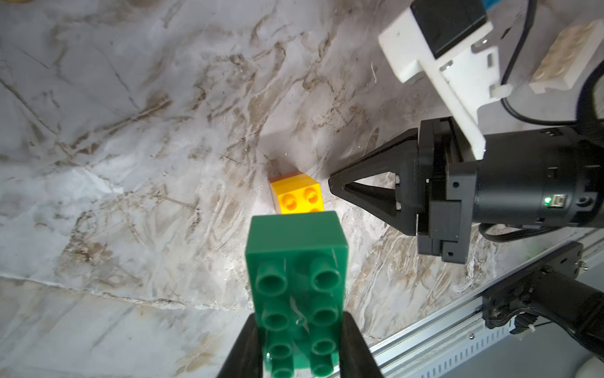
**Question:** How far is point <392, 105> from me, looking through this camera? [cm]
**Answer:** Roughly 23.0 centimetres

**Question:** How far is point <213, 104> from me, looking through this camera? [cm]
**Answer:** Roughly 18.6 centimetres

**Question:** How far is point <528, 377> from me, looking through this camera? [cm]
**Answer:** Roughly 44.4 centimetres

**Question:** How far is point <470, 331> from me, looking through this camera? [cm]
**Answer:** Roughly 35.0 centimetres

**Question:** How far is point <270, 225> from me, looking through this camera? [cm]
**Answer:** Roughly 7.5 centimetres

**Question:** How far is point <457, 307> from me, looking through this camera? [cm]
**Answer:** Roughly 33.1 centimetres

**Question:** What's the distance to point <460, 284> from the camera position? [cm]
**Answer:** Roughly 32.1 centimetres

